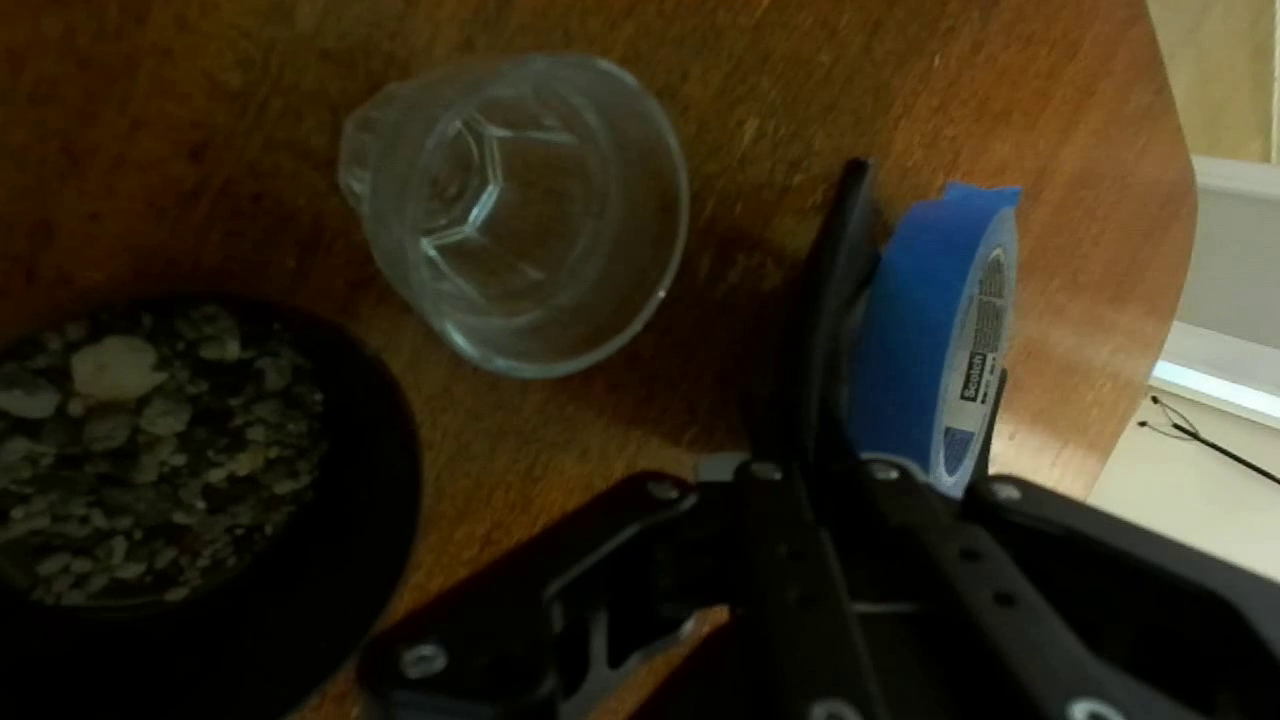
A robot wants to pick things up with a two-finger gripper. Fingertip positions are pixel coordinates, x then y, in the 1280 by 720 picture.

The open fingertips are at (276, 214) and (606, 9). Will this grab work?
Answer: No

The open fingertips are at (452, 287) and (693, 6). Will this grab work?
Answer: No

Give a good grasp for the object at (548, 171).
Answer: [[396, 359], [697, 138]]

